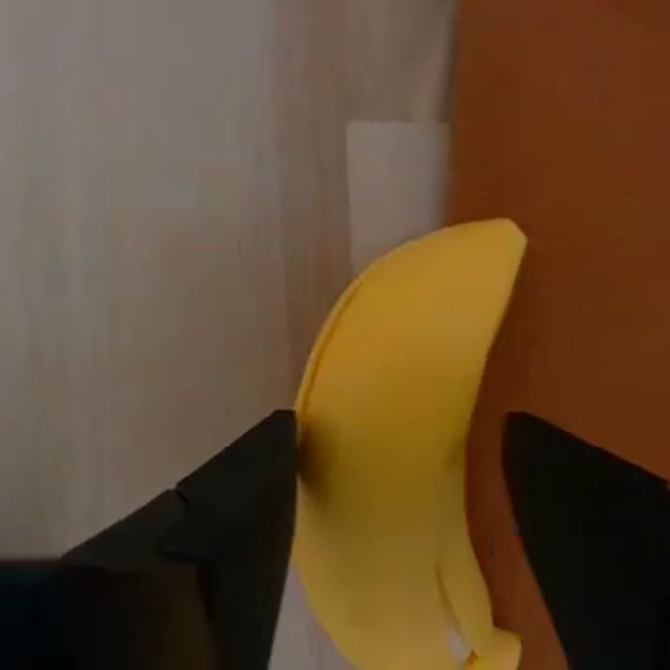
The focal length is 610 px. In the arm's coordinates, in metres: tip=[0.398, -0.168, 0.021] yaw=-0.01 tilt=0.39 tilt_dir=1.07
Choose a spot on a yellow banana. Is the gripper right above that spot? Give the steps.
Yellow banana: pixel (401, 375)
Spot straight below the gripper: (404, 446)
Offset right in the picture ≈ -0.002 m
Offset up in the picture ≈ 0.013 m
Picture right, in the arm's axes = (cos(yaw), sin(yaw)) = (cos(-0.01), sin(-0.01)) = (1.000, -0.010)
Picture up, in the arm's axes = (-sin(yaw), cos(yaw)) = (0.010, 1.000)
Move = offset right × picture right + offset up × picture up = -0.002 × (1.000, -0.010) + 0.013 × (0.010, 1.000) = (-0.002, 0.013) m
New position = tip + move = (0.398, -0.168) + (-0.002, 0.013) = (0.396, -0.155) m
Length of the move = √((-0.002)² + 0.013²) = 0.013 m
Lined up (within 0.02 m)? 0.013 < 0.02, so yes
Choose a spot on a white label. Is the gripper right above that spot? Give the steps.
White label: pixel (401, 157)
Spot straight below the gripper: (404, 446)
Offset right in the picture ≈ 0.003 m
Offset up in the picture ≈ 0.057 m
Picture right, in the arm's axes = (cos(yaw), sin(yaw)) = (cos(-0.01), sin(-0.01)) = (1.000, -0.010)
Picture up, in the arm's axes = (-sin(yaw), cos(yaw)) = (0.010, 1.000)
Move = offset right × picture right + offset up × picture up = 0.003 × (1.000, -0.010) + 0.057 × (0.010, 1.000) = (0.004, 0.057) m
New position = tip + move = (0.398, -0.168) + (0.004, 0.057) = (0.402, -0.111) m
Length of the move = √(0.004² + 0.057²) = 0.057 m
Lined up (within 0.02 m)? 0.057 ≥ 0.02, so no
